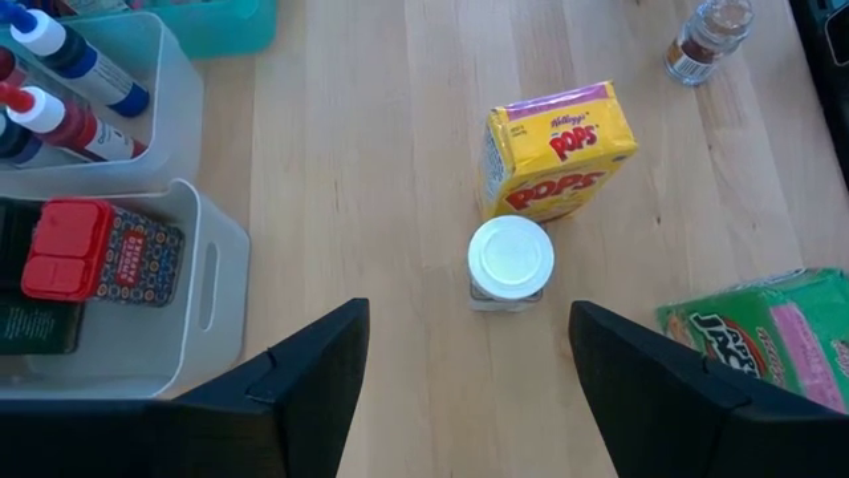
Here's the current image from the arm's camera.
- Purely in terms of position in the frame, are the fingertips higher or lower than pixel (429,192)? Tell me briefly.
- In the frame, the fingertips appear lower than pixel (429,192).
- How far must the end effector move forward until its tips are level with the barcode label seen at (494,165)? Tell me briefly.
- 146 millimetres or so.
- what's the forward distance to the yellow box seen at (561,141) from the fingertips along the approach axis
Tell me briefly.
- The yellow box is 126 millimetres ahead.
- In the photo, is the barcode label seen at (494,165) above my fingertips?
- Yes.
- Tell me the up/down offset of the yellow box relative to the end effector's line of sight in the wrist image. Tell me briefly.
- Shift 30 millimetres up to line up.
